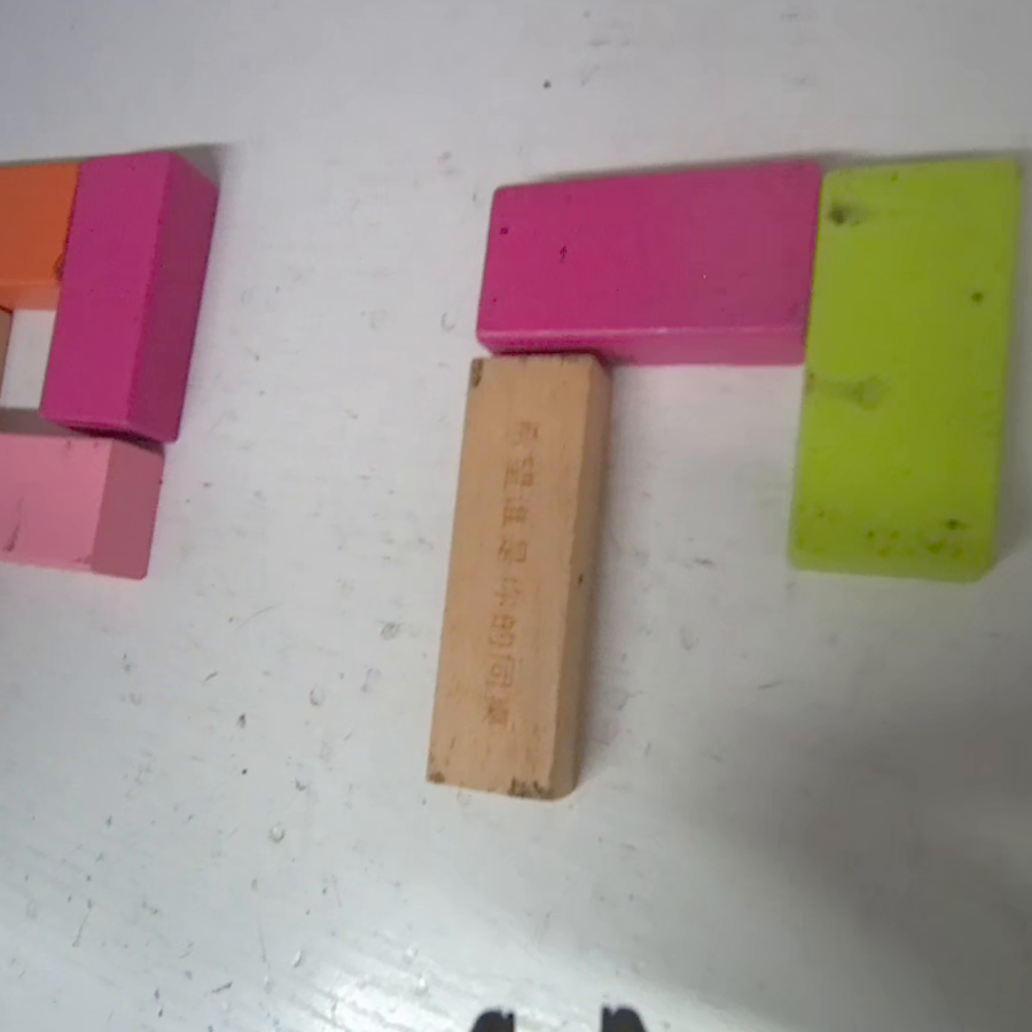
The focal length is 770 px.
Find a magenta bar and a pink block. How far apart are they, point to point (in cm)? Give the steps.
Magenta bar: pixel (653, 260), depth: about 13.7 cm
Pink block: pixel (37, 501), depth: about 17.8 cm
Gap across the image: about 14.1 cm
Depth gap = 17.8 - 13.7 = 4.1 cm
Total distance = sqrt(gap across the image^2 + depth gap^2) = sqrt(14.1^2 + 4.1^2) = 14.7 cm
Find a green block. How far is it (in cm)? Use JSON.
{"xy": [907, 370], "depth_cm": 12.1}
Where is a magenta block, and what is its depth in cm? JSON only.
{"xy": [127, 287], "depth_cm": 17.5}
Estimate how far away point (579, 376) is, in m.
0.139
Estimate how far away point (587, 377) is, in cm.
13.9
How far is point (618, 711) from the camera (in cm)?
14.6
